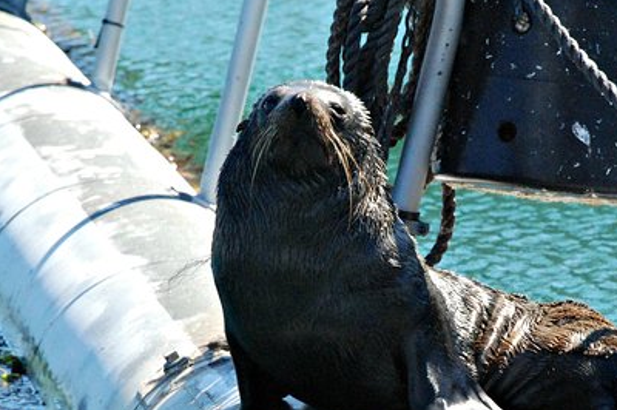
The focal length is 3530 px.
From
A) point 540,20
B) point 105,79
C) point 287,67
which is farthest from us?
point 287,67

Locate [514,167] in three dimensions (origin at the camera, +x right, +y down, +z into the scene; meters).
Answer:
(0.56, -0.10, 9.57)

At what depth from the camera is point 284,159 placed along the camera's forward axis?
7137mm

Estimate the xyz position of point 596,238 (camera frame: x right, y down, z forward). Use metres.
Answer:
(1.19, 0.14, 14.62)

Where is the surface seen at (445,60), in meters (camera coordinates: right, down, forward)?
(0.38, -0.40, 9.73)

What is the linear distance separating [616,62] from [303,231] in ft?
8.18

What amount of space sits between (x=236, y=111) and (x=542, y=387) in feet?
15.6

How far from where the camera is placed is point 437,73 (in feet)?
32.0

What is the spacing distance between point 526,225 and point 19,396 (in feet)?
12.8

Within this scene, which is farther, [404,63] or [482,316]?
[404,63]

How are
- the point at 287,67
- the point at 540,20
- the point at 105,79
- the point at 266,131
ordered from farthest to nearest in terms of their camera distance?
the point at 287,67
the point at 105,79
the point at 540,20
the point at 266,131

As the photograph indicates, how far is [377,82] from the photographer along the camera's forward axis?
9.43 meters

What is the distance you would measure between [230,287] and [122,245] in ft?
11.4

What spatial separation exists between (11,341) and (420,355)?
198 inches

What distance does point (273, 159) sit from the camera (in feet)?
23.4

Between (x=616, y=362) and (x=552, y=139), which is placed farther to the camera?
(x=552, y=139)

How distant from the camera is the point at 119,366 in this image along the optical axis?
9402 millimetres

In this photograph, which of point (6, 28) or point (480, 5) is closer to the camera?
point (480, 5)

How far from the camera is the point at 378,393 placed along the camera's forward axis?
7.30 metres

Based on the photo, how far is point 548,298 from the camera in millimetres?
13070

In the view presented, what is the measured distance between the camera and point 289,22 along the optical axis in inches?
857

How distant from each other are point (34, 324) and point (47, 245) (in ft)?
1.59

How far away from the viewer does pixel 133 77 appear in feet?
66.8
